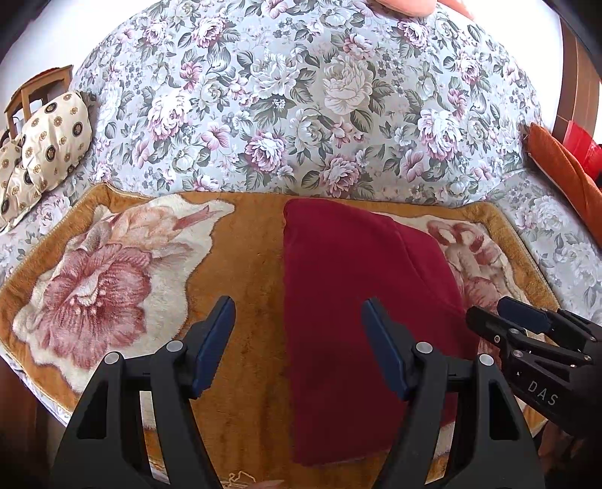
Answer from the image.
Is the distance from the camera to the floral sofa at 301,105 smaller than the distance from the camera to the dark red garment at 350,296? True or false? False
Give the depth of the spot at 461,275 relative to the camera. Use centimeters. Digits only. 28.9
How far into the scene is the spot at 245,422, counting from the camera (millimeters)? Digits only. 163
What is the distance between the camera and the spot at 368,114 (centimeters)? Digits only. 39.6
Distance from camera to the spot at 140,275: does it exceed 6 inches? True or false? True
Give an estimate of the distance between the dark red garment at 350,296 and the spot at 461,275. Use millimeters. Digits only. 229
